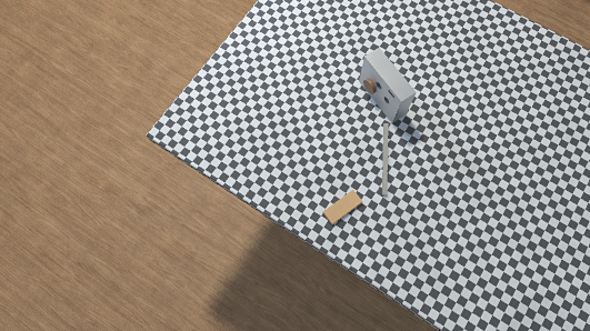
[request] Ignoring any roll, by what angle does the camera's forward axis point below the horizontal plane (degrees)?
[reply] 71°
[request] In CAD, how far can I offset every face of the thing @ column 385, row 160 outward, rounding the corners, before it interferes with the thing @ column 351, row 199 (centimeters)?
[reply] 4.5 cm
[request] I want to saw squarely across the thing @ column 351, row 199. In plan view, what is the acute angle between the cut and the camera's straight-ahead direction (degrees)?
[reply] 36°
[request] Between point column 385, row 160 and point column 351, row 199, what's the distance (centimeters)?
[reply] 11.5 cm
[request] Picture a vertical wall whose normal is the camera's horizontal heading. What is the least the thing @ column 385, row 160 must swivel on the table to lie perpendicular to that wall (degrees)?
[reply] 8°
